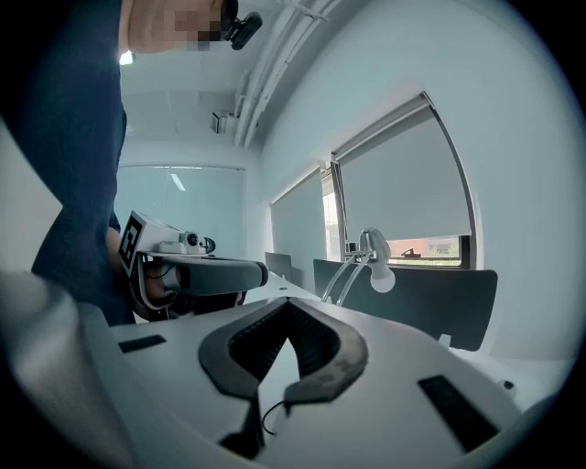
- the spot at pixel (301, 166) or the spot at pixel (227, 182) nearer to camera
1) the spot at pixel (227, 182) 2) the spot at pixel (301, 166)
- 2
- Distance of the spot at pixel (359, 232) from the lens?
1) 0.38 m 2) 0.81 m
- 2
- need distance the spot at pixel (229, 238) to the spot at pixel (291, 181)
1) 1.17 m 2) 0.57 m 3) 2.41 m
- 1
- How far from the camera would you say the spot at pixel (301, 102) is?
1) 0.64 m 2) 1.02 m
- 2
